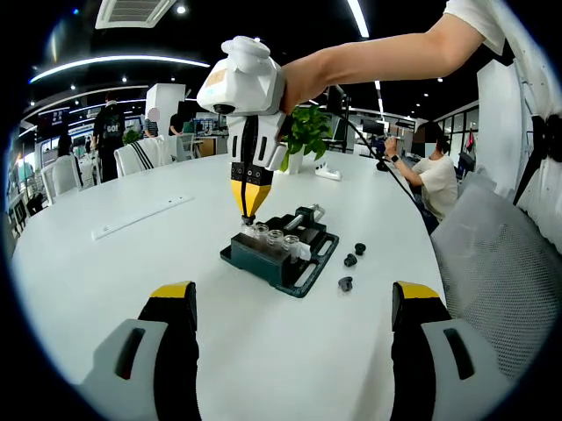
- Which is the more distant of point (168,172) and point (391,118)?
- Point (391,118)
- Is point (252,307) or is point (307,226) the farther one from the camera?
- Point (307,226)
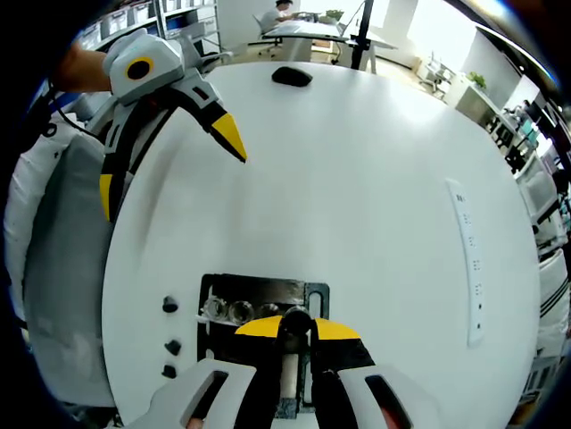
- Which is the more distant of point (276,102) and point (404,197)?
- Point (276,102)
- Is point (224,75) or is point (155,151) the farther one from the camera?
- Point (224,75)
